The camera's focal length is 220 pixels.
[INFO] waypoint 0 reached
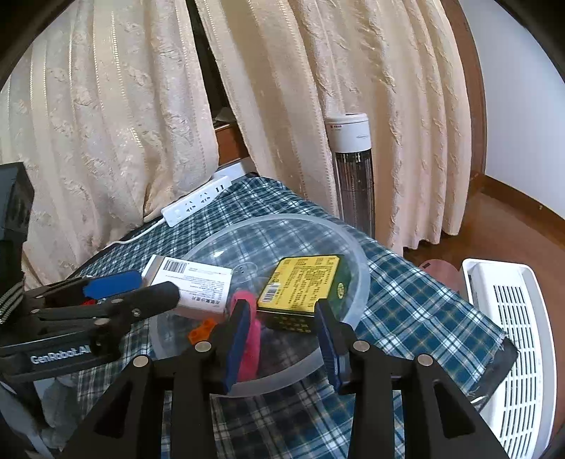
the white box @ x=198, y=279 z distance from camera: 22 cm.
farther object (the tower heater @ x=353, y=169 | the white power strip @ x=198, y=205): The tower heater.
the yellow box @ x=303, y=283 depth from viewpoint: 17 cm.
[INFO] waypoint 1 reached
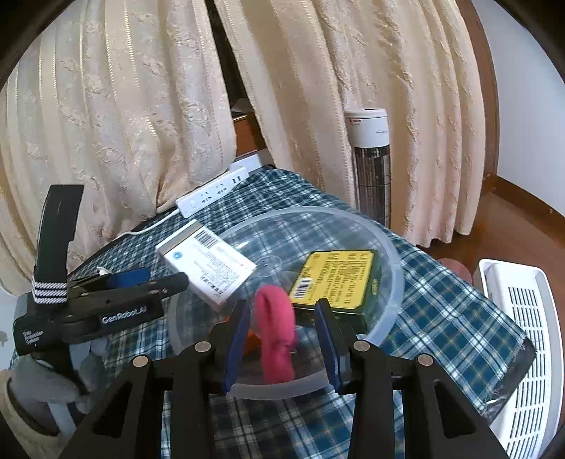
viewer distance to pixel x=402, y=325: 15 cm.
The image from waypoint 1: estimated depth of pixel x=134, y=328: 22 cm.
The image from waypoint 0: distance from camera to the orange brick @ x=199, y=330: 18 cm.
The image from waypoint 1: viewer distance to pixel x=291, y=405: 13 cm.
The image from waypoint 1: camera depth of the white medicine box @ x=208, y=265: 22 cm.
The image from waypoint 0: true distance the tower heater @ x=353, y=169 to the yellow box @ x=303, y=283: 50 cm.
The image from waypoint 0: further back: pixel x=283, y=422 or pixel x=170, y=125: Pixel x=170, y=125.
